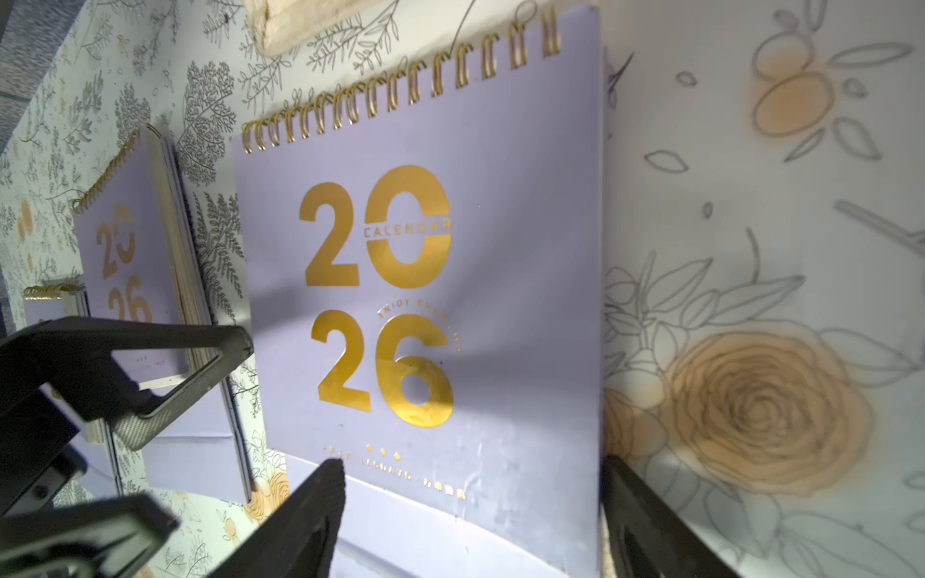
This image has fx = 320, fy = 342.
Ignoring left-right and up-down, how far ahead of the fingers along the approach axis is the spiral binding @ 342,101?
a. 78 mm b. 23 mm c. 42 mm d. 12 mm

a

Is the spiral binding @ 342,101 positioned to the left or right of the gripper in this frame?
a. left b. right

a

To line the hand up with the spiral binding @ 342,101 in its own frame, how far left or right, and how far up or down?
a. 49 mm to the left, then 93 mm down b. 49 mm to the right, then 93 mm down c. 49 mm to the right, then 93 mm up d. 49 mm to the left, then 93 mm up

d

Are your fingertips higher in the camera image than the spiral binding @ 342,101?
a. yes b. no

b

